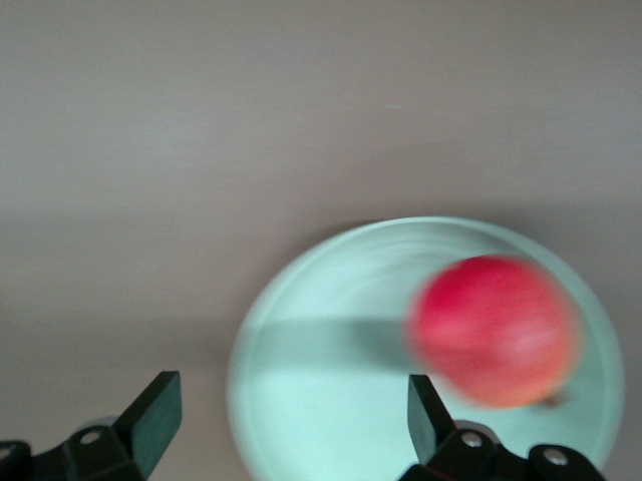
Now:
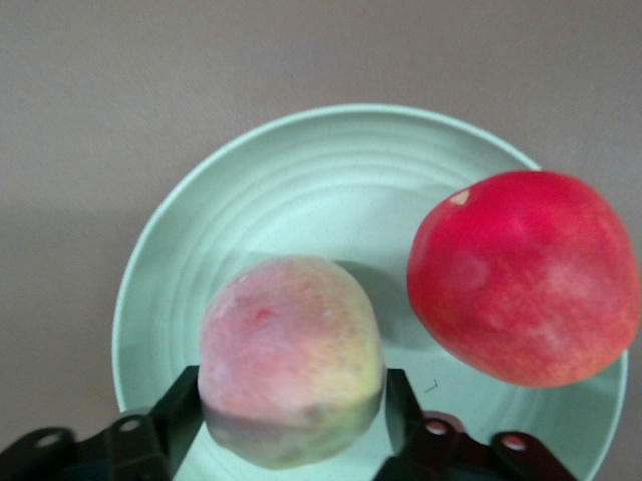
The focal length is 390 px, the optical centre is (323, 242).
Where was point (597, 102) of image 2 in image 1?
[576, 180]
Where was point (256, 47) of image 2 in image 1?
[304, 167]
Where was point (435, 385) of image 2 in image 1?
[471, 405]
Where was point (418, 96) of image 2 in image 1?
[435, 191]
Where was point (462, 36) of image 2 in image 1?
[465, 141]
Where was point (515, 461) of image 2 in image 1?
on the gripper
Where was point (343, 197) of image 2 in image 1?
[386, 276]
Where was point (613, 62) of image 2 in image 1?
[585, 148]
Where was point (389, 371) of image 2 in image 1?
on the gripper
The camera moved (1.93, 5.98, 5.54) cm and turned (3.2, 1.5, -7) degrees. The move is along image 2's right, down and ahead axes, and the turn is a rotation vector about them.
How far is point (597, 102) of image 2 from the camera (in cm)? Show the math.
In image 1: (576, 180)
Lens distortion: small
Corrected for the turn = (576, 180) rotated by (-3.2, -1.5, 7) degrees = (565, 233)
Parallax in y = 233 - 102 = 131 px
Pixels from centre = 233 - 242 = -9 px
Depth = (focal length × move down - pixels from centre × move ahead) / parallax = (390 × 5.98 - (-9) × 5.54) / 131 = (2332.2 - (-49.86)) / 131 = 2382.06 / 131 = 18.2 cm
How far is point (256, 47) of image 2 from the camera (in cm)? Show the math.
In image 1: (304, 167)
Lens distortion: small
Corrected for the turn = (304, 167) rotated by (-3.2, -1.5, 7) degrees = (302, 187)
Parallax in y = 187 - 47 = 140 px
Pixels from centre = 187 - 242 = -55 px
Depth = (focal length × move down - pixels from centre × move ahead) / parallax = (390 × 5.98 - (-55) × 5.54) / 140 = (2332.2 - (-304.7)) / 140 = 2636.9 / 140 = 18.8 cm
